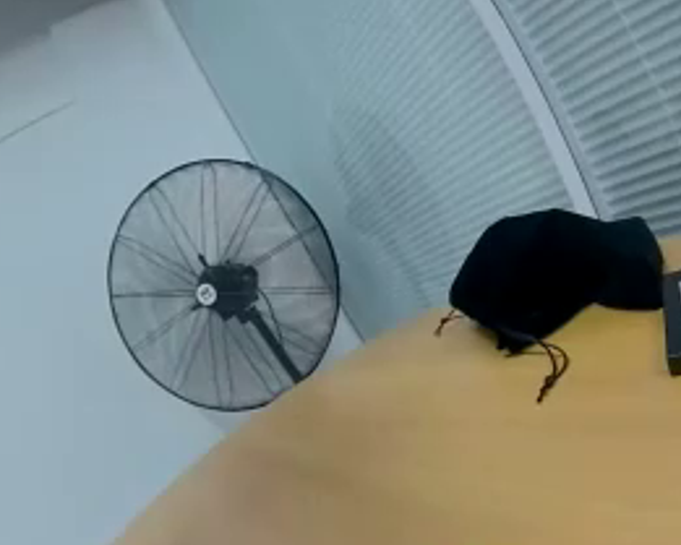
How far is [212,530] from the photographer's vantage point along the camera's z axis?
36.3 centimetres

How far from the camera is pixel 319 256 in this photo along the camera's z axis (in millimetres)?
1240

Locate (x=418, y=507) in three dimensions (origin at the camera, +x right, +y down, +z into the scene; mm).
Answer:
(43, 145, 214)

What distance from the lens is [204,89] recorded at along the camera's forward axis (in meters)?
1.688

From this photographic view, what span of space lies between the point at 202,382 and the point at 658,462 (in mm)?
1262

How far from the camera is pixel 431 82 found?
753 millimetres

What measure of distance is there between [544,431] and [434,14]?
2.429ft

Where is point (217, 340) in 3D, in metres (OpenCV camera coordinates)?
(-0.388, 0.200, 1.259)

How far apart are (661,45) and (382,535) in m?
0.631

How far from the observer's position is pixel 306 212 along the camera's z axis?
1.241 metres

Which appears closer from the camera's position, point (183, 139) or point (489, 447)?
point (489, 447)

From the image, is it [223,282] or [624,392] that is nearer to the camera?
[624,392]

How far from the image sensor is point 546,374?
0.877 feet

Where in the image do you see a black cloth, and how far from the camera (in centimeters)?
[551, 264], 33.3 centimeters

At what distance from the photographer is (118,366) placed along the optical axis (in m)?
1.412

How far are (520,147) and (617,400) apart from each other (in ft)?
1.850

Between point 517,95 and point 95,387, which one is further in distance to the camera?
point 95,387

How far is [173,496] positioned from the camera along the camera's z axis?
1.823 feet
